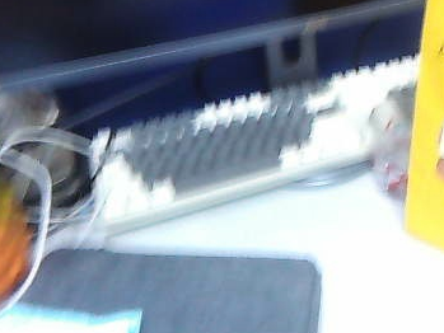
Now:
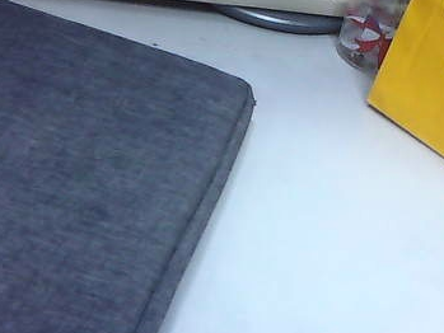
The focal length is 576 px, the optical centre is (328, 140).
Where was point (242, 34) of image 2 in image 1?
[302, 202]
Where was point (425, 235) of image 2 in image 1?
out of view
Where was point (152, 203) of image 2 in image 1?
out of view
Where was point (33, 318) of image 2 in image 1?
out of view
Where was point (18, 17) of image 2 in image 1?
[155, 265]
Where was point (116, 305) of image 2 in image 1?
out of view
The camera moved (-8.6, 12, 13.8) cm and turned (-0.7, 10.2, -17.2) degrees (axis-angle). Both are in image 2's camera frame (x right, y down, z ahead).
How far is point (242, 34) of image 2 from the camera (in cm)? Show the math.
In image 1: (302, 202)
Lens distortion: small
With the camera's turn undone = (302, 202) rotated by (0.7, -10.2, 17.2) degrees = (182, 170)
Disparity in y = 170 − 34 = 136 px
Pixels from centre = 170 − 140 = 30 px
Depth = (focal length × move down − pixels from centre × move ahead) ÷ disparity = (576 × 12 − 30 × 13.8) ÷ 136 = (6912 − 414) ÷ 136 = 6498 ÷ 136 = 47.8 cm
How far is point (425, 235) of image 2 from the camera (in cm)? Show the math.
In image 1: out of view, so can't triangulate
Depth ≈ 34.2 cm
